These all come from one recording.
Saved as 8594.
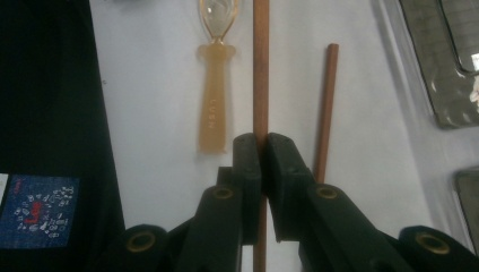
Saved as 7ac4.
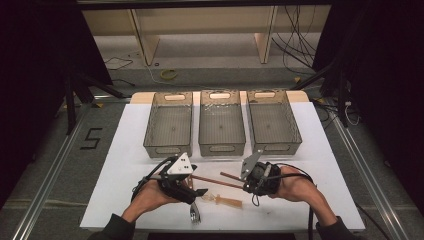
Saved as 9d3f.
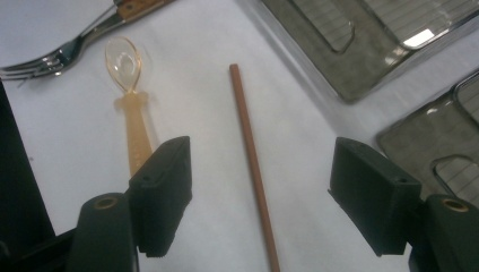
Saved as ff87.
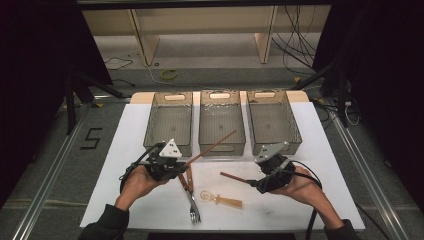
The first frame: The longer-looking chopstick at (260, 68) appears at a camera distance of 8.6 centimeters.
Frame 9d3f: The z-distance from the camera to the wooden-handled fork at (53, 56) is 20.7 centimeters.
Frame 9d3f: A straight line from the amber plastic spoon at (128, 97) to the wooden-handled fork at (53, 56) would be 8.1 centimeters long.
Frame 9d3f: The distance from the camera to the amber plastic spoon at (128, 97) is 19.3 centimeters.
